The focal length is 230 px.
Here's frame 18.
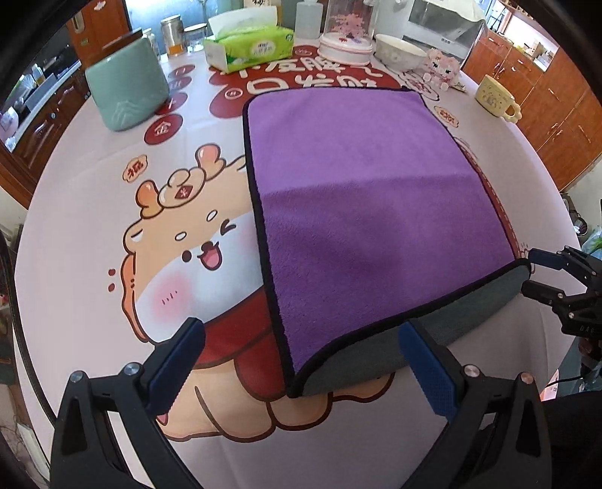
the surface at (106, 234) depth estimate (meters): 0.17
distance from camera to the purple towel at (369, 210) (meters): 0.19
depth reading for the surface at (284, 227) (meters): 0.18
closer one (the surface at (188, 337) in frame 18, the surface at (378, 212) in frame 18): surface at (188, 337) in frame 18
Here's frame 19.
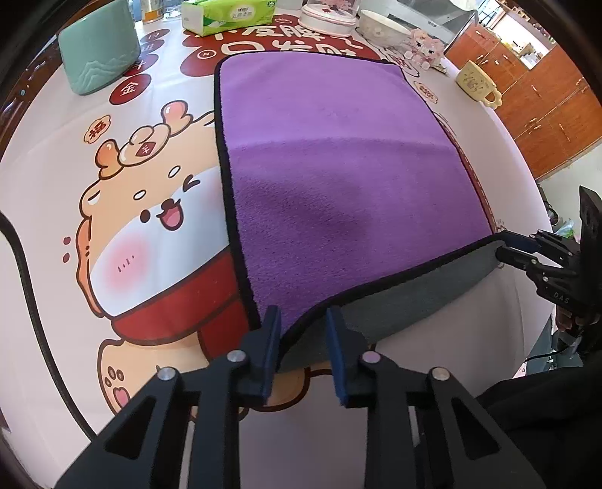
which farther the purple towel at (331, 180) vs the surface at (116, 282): purple towel at (331, 180)
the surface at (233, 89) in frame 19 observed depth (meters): 0.18
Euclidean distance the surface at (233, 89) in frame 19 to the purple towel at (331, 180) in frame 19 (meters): 0.14
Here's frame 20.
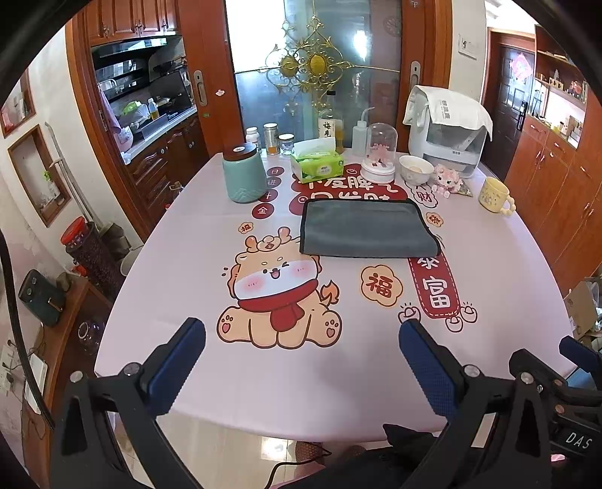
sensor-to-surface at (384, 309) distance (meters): 0.37
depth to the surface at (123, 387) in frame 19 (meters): 0.10
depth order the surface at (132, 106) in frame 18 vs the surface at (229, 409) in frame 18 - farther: surface at (132, 106) in frame 18
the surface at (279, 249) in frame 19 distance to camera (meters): 0.15
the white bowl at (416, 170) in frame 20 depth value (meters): 0.61
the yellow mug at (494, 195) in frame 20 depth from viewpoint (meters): 0.49
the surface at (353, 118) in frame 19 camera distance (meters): 0.20
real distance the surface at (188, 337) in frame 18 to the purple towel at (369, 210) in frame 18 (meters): 0.17
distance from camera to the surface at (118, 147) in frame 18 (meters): 0.21
